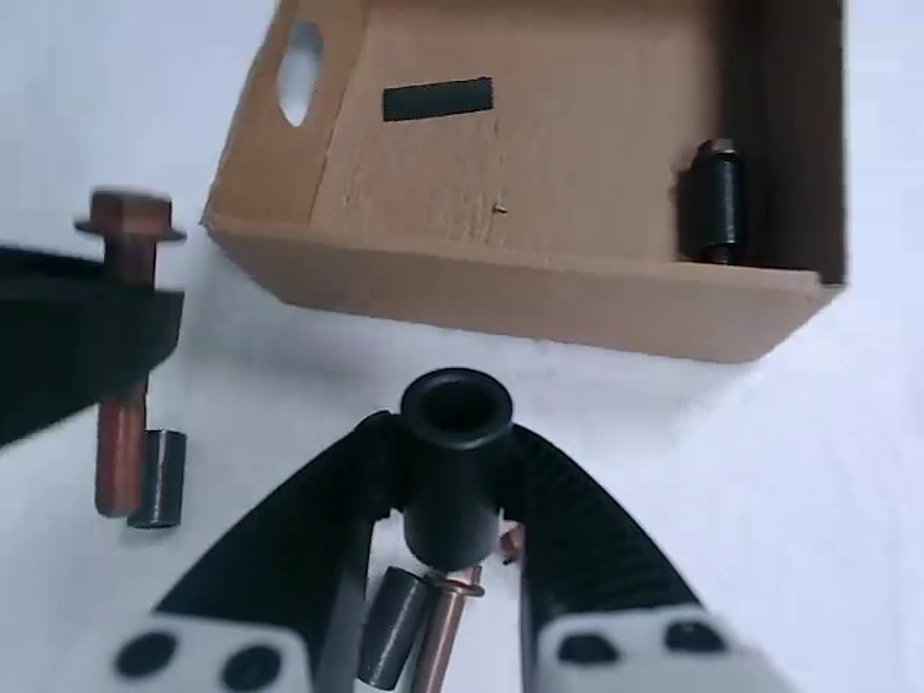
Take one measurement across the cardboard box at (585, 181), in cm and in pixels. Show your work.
Physical span ≈ 20.0 cm
Edge pixels: (215, 181), (842, 181)
Span in the image = 842 - 215 = 627 px
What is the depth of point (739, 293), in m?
0.190
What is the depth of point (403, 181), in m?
0.282
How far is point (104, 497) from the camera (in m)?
0.145
